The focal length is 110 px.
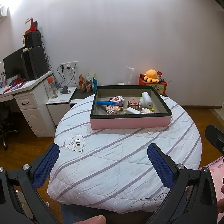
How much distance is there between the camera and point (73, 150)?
0.920ft

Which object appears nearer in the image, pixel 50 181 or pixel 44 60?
pixel 50 181

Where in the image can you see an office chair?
[0,124]

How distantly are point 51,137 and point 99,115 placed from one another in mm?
1198

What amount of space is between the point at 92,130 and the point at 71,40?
1.22 metres

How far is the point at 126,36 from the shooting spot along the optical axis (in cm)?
102.4

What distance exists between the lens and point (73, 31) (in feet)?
3.10

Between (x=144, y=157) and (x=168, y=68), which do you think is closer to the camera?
(x=144, y=157)

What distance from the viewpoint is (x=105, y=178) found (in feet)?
0.71

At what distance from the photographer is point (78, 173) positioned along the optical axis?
8.82 inches

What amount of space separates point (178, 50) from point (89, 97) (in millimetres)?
1440

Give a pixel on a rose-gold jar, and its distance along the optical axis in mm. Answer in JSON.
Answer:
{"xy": [133, 103], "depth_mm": 384}

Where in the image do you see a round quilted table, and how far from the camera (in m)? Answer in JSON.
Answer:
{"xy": [122, 155], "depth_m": 0.272}

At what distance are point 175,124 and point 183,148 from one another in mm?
114

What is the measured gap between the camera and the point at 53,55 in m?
1.09

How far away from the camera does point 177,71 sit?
127.4 centimetres

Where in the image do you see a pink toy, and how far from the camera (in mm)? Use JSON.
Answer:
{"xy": [112, 110], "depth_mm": 362}

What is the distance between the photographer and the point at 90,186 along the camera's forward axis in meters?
0.20

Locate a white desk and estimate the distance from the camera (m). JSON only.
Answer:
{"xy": [24, 96], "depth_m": 0.805}

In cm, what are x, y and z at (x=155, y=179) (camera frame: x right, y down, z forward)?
(11.2, 16.3, 20.6)

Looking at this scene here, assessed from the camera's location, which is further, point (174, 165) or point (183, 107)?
point (183, 107)

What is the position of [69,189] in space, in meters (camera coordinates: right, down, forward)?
(-0.098, 0.191, 0.193)
